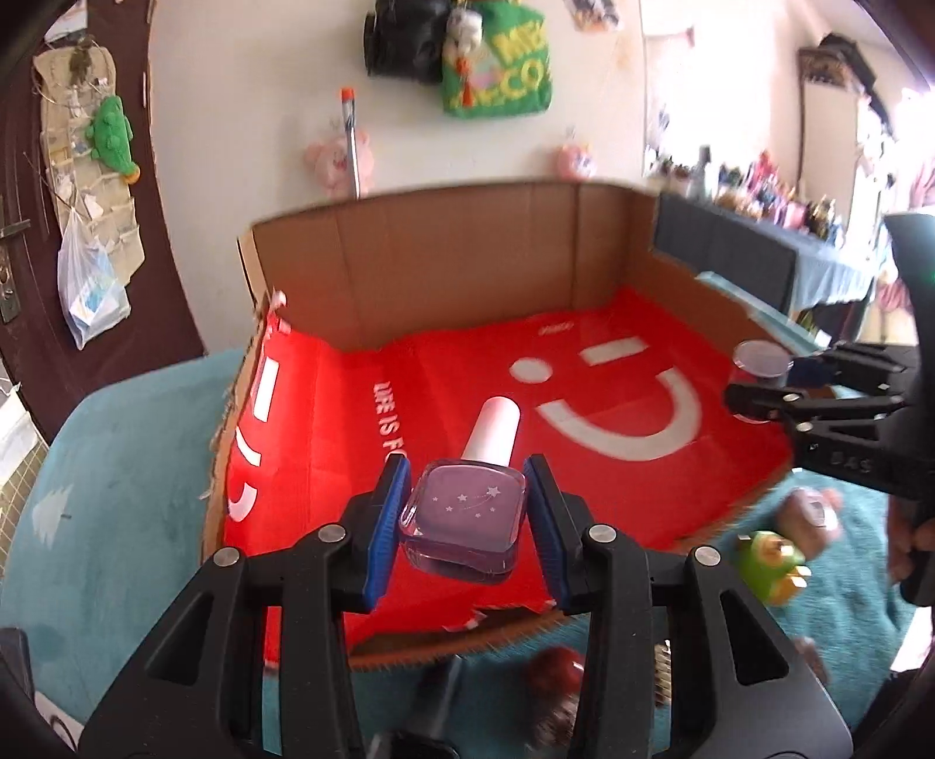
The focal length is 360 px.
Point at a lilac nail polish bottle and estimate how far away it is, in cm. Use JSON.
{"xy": [462, 515], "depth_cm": 9.5}
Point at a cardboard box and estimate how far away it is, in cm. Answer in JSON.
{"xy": [378, 270], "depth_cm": 28.0}
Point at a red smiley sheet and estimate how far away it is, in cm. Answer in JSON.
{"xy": [618, 388], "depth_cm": 26.4}
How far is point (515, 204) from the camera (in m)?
0.28
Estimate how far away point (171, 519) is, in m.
0.17
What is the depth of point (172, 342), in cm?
90.3
